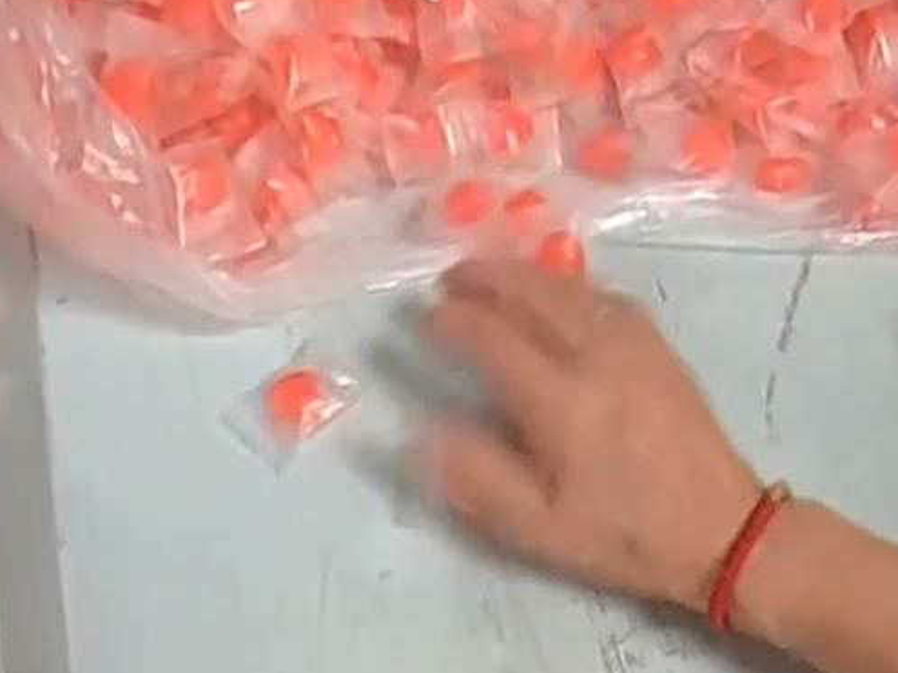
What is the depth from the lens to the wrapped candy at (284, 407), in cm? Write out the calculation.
Edges: (246, 444), (341, 367)
Real size across the view ≈ 4.6 cm
Size in the image = √((341 - 246)² + (444 - 367)²) = 122 px
Focal length ≈ 1190 px
Depth = focal length × real size / size in the image = 1190 × 4.6 / 122 = 44.9 cm
